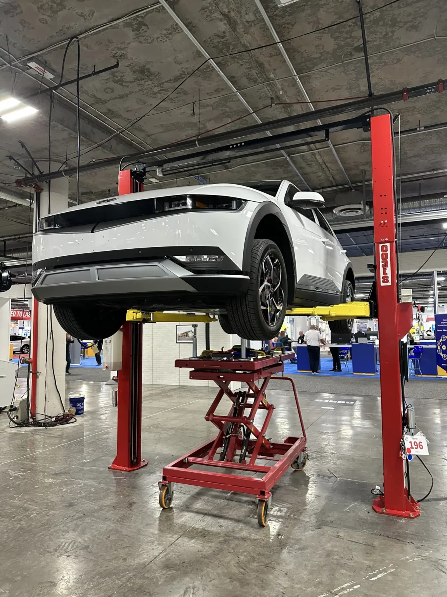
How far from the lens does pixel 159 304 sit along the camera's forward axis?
3.03 m

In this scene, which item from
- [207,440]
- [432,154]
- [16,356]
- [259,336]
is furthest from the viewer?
[16,356]

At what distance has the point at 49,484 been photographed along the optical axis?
12.4 feet

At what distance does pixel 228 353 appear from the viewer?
3945mm

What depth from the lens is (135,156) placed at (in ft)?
18.4

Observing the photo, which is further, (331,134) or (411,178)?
(411,178)

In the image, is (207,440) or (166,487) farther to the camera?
(207,440)

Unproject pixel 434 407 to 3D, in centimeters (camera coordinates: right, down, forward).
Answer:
(388, 201, 734)

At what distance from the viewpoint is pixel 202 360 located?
11.4 feet

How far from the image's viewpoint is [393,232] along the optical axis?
3.23 m

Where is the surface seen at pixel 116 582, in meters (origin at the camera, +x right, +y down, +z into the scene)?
(-0.60, 1.59, 2.24)

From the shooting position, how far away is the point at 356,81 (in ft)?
16.2

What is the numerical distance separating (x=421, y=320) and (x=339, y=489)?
1501 centimetres

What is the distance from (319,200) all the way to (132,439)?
3.04 metres

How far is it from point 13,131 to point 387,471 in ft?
21.1

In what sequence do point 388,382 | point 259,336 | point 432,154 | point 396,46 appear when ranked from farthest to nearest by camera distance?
point 432,154
point 396,46
point 388,382
point 259,336

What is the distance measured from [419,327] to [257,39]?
46.4 feet

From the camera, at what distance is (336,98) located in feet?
17.3

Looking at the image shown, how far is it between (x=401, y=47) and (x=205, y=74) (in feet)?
7.11

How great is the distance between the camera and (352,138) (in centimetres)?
632

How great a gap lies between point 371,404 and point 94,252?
668 centimetres

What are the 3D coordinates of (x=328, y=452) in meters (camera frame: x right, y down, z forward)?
(1.23, 1.81, 4.71)

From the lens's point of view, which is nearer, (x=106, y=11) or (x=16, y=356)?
(x=106, y=11)
